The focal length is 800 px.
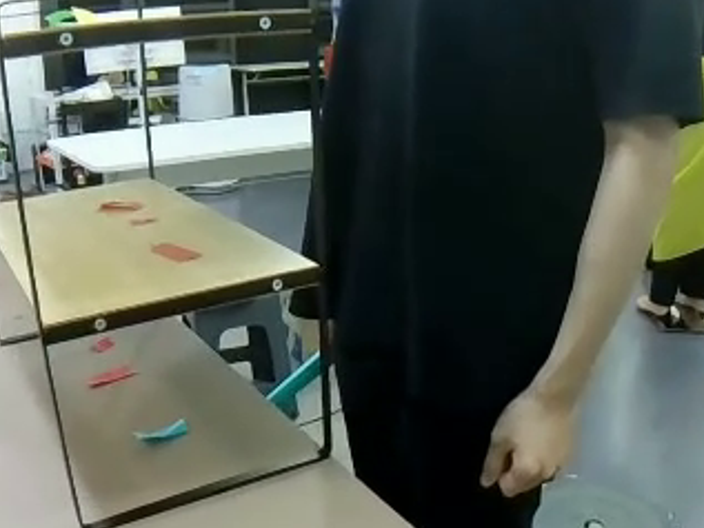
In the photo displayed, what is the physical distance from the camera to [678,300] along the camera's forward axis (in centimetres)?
311.1

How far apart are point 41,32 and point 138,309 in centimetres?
19.0

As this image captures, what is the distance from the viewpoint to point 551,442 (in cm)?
74.6

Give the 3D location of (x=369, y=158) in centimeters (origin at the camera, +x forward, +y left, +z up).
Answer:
(80.6, -1.8, 10.7)

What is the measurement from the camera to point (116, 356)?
2.692 feet

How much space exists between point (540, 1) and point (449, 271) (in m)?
0.27

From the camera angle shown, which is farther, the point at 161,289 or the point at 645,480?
the point at 645,480

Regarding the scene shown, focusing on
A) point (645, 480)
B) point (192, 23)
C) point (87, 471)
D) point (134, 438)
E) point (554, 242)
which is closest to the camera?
point (192, 23)

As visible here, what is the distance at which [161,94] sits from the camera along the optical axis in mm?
5878

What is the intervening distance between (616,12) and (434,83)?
0.584 feet

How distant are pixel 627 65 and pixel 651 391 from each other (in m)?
2.13

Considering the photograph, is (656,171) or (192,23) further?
(656,171)

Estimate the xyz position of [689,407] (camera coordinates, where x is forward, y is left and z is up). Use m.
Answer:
(2.403, -1.098, -0.443)

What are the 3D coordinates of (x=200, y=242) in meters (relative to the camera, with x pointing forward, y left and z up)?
(0.640, 0.122, 0.018)

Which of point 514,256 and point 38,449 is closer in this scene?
point 38,449

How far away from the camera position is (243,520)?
1.801ft

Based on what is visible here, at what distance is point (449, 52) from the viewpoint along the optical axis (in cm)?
69.8

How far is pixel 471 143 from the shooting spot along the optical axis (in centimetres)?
71.4

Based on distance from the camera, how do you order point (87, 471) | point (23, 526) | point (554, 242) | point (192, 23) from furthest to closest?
point (554, 242) > point (87, 471) > point (23, 526) > point (192, 23)

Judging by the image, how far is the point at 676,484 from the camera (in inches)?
78.04

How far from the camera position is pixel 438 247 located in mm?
763

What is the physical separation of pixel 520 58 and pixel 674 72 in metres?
0.13

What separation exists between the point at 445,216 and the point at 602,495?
32.37 inches
